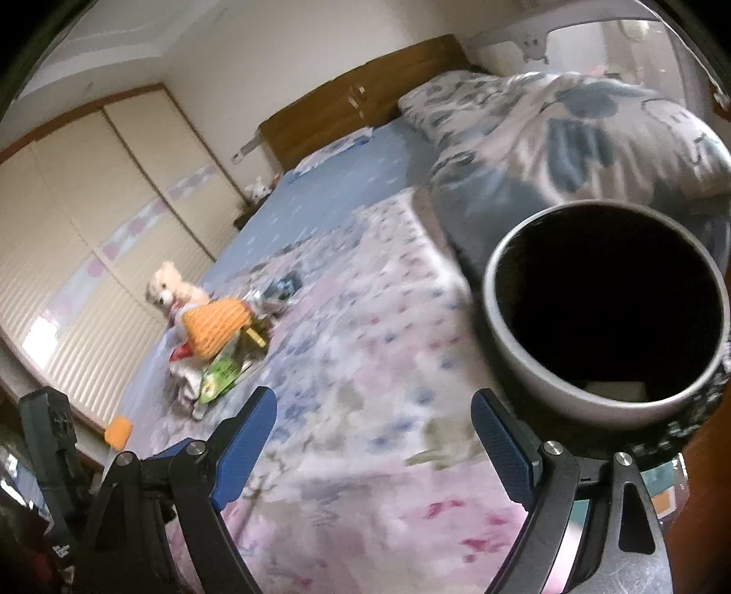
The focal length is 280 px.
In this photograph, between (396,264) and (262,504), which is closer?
(262,504)

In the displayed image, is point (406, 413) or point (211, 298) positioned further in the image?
point (211, 298)

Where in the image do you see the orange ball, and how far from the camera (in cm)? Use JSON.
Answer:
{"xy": [217, 325], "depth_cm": 27.7}

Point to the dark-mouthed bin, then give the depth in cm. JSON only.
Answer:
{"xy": [603, 315], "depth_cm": 22.7}

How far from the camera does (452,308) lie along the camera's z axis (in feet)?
0.712

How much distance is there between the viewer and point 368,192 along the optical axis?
32.00 inches

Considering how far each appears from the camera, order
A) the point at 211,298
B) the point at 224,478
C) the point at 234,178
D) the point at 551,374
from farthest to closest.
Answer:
the point at 234,178 > the point at 211,298 > the point at 551,374 > the point at 224,478

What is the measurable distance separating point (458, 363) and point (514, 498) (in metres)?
0.120

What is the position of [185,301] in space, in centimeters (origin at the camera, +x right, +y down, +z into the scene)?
(-50.9, -3.3, 64.9)

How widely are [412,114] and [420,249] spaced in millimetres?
1379

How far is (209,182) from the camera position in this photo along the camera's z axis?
205.9cm

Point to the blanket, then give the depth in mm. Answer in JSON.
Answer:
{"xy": [366, 366], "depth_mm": 222}

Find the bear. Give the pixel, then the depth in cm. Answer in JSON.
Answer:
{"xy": [167, 286], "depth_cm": 61.5}

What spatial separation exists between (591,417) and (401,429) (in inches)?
4.57

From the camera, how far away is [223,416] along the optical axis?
26.8 cm

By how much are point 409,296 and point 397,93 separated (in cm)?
221.0

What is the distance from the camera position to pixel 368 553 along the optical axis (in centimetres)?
11.7

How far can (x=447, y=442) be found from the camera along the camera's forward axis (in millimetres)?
147

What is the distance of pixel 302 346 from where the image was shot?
0.930 ft

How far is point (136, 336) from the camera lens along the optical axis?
1240 mm

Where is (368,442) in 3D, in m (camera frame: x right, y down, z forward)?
(-0.003, 0.085, 0.173)
